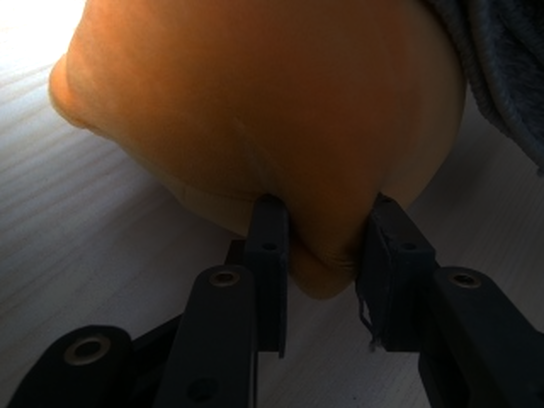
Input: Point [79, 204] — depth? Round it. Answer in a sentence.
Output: The depth at point [79, 204] is 0.15 m.
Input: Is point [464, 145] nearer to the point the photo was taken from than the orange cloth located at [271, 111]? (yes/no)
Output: No.
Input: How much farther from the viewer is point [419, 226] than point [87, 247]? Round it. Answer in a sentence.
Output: How much farther point [419, 226] is than point [87, 247] from the camera: 0.03 m.
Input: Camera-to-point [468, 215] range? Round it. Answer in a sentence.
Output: Point [468, 215] is at a depth of 0.18 m.
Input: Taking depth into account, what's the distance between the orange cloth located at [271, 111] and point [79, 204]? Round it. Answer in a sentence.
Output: As the crow flies, the orange cloth located at [271, 111] to point [79, 204] is 0.11 m.
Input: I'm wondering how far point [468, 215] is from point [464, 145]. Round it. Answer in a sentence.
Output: The distance from point [464, 145] to point [468, 215] is 0.05 m.
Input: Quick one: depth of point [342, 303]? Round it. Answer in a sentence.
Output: The distance between the lens and point [342, 303] is 0.15 m.
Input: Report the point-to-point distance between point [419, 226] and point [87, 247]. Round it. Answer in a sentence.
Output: In the real scene, point [419, 226] and point [87, 247] are separated by 0.14 m, point to point.
